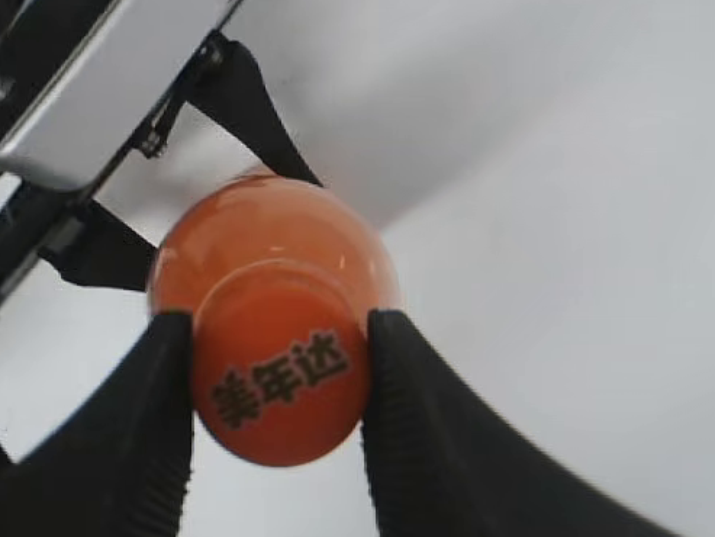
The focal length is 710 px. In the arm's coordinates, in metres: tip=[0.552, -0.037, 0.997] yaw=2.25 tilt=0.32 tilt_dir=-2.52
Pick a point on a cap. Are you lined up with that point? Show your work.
Cap: pixel (282, 383)
Where the gripper would land: (282, 368)
Error right in the picture ≈ 0.000 m
Error up in the picture ≈ 0.000 m
Picture right, in the arm's axes = (cos(yaw), sin(yaw)) = (cos(2.25), sin(2.25)) = (-0.628, 0.778)
Picture up, in the arm's axes = (-sin(yaw), cos(yaw)) = (-0.778, -0.628)
Move = error right × picture right + error up × picture up = 0.000 × (-0.628, 0.778) + 0.000 × (-0.778, -0.628) = (0.000, 0.000) m
Goal = tip + move = (0.552, -0.037) + (0.000, 0.000) = (0.552, -0.037) m
Length of the move = √(0.000² + 0.000²) = 0.000 m
Lined up (within 0.02 m)? 0.000 < 0.02, so yes
